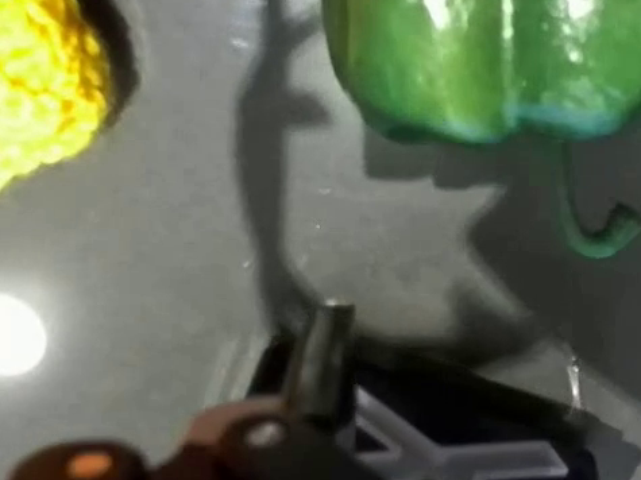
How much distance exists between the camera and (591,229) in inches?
9.77

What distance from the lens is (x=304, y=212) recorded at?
259mm

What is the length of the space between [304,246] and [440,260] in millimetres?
36

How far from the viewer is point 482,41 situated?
149 mm

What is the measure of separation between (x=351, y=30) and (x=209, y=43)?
88mm

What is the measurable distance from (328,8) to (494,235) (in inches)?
3.78

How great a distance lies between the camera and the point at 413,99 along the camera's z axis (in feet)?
0.521

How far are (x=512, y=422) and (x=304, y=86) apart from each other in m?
0.104

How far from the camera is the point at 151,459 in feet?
0.979

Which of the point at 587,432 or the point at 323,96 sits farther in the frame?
the point at 587,432

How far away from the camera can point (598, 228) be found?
24.6 centimetres

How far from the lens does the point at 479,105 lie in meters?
0.155

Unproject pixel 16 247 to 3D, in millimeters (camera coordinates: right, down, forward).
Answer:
(-80, 2, 276)

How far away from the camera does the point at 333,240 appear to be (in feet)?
0.855

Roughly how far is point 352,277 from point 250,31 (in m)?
0.069

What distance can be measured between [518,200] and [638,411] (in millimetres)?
73

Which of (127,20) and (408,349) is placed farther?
(408,349)

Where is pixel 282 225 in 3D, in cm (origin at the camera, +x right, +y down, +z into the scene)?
(-0.9, -0.4, 26.1)

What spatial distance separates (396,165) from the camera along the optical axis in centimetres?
25.0

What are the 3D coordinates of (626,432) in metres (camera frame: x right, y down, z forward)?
(0.087, 0.055, 0.272)
